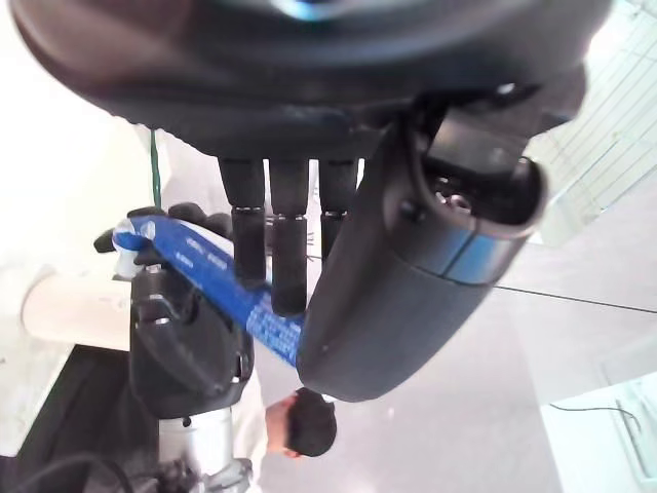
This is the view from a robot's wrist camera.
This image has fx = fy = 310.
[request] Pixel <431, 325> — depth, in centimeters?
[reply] 7.6 cm or so.
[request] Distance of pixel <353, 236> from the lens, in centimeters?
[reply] Close to 7.1 cm.
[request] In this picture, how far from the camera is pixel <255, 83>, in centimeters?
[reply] Close to 5.0 cm.
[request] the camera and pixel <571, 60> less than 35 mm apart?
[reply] No
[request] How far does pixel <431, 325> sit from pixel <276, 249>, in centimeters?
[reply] I'd say 7.5 cm.
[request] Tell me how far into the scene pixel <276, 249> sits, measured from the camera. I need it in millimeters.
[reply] The camera is 131 mm from pixel <276, 249>.
